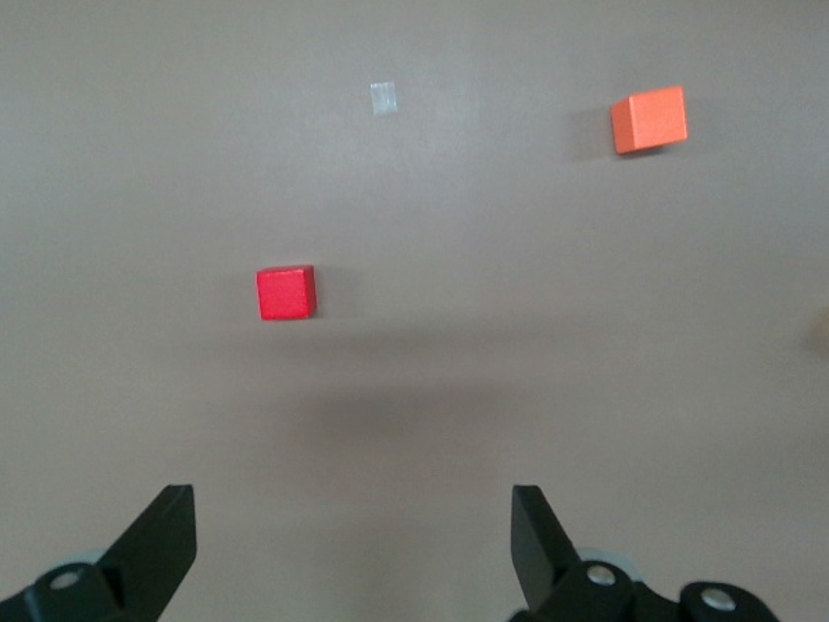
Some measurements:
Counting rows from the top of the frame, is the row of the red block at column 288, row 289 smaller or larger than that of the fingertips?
Smaller
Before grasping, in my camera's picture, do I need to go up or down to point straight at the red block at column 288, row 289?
Up
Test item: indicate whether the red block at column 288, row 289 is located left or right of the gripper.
Left
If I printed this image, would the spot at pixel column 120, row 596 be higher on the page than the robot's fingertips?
No
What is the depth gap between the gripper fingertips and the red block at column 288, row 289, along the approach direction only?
Around 0.358 m
